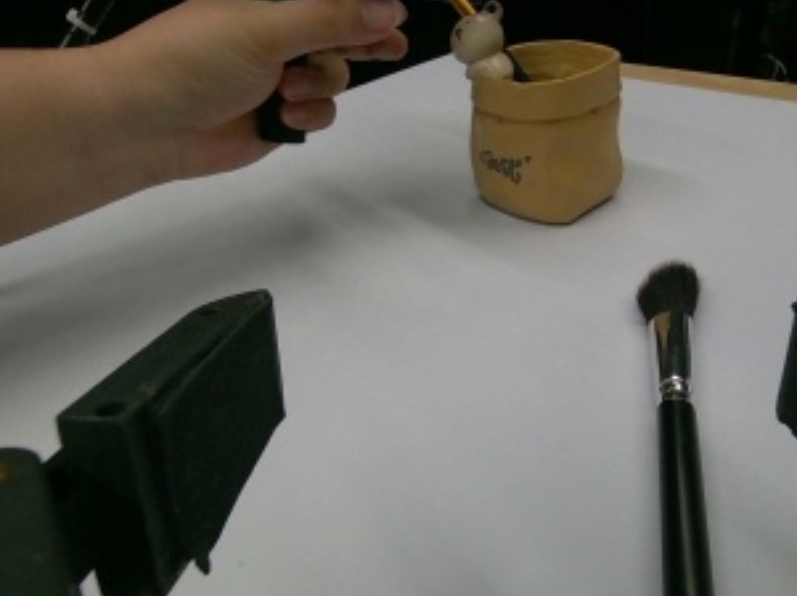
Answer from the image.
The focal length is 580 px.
### How far does the brush at x=676, y=414 lie from the point of view of this shot? Measure in centimeters. Answer in JSON.
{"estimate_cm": 17.7}

### how far between the pot at x=549, y=136 and the brush at x=676, y=414
Measure in centimeters. Answer in JSON.
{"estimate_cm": 15.4}

### check: width of the pot at x=549, y=136 < 11 centimeters? Answer in JSON.
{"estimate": true}

